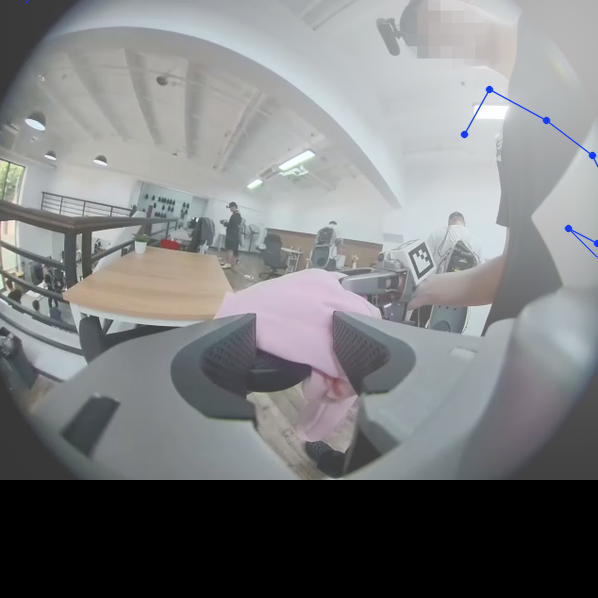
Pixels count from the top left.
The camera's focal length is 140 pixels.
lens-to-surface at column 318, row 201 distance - 433 centimetres
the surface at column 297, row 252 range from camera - 467 centimetres
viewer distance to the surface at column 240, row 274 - 341 centimetres
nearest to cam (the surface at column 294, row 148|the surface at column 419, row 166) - the surface at column 419, row 166
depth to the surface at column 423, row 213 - 215 centimetres
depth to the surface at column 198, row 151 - 414 centimetres
